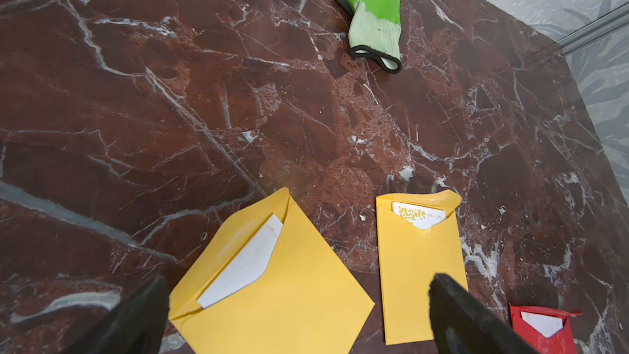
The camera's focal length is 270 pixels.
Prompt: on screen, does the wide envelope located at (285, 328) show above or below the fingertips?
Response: below

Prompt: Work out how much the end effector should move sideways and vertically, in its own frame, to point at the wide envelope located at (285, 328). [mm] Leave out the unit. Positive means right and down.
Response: -9, 105

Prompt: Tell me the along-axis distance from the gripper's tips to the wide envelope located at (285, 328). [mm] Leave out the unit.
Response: 47

